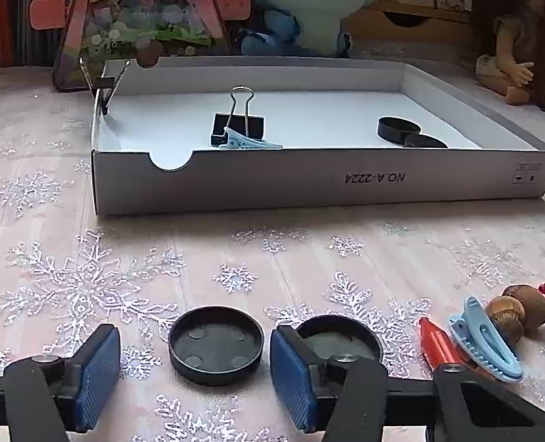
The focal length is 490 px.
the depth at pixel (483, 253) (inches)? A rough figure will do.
10

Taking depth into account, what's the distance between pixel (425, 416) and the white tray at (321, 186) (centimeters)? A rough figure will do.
17

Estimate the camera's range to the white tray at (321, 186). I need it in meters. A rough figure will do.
0.26

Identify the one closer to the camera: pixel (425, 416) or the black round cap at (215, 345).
pixel (425, 416)

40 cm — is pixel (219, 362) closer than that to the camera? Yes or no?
yes

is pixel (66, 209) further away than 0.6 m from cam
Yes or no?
no

